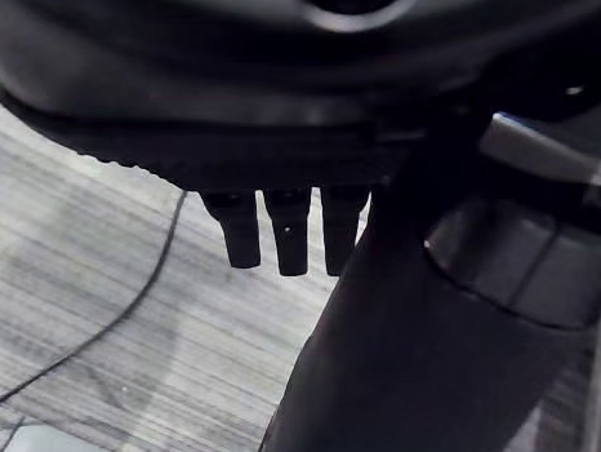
From the camera, how far is pixel (240, 240), in inches? Digits only.
6

Compute the depth of pixel (53, 115) in camera coordinates. Use inches. Digits only.
3

Need depth of pixel (532, 119) from the camera. Use inches. Digits only.
2

Which one's further back, pixel (409, 244) or pixel (89, 309)?
pixel (89, 309)

Depth of pixel (365, 428) from the viewer, in inches? Digits only.
3

How far is pixel (365, 428) to pixel (532, 119), in inches? Digits only.
2

Distance, pixel (240, 240) to pixel (409, 244), in inches? Digits only.
4

